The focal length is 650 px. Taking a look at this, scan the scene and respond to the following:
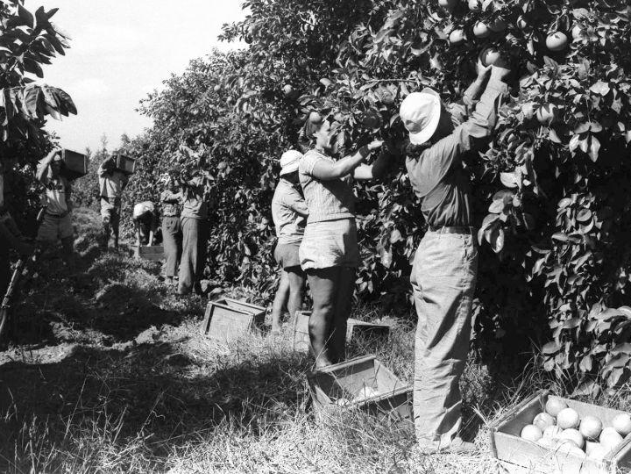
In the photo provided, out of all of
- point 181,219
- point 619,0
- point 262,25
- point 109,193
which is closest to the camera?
point 619,0

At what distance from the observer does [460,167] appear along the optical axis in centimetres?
293

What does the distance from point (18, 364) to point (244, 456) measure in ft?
7.88

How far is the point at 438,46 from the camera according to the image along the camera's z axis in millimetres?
3386

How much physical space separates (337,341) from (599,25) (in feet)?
7.22

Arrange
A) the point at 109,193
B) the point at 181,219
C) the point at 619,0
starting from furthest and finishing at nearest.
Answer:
the point at 109,193 → the point at 181,219 → the point at 619,0

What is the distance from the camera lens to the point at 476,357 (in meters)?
3.84

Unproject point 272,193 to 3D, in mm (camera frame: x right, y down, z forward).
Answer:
(-413, -424, 6387)

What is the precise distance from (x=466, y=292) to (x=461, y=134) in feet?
2.33

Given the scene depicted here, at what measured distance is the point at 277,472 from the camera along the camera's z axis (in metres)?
2.89

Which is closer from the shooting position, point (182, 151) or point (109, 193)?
point (182, 151)

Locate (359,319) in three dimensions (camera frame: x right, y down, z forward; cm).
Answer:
(35, 65, 517)

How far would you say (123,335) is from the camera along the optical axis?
18.7 ft

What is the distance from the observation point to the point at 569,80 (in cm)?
257

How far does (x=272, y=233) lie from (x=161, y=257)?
13.9 feet

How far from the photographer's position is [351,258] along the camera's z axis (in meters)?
3.76

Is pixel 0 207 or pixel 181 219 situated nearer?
pixel 0 207

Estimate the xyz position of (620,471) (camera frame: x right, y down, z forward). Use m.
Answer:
(1.18, 0.91, 2.45)

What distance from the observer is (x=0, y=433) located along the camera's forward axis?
3333 millimetres

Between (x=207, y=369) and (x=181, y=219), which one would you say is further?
(x=181, y=219)

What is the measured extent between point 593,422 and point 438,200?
122 centimetres

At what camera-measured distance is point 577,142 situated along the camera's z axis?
2.64 metres

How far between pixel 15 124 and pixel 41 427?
1656mm
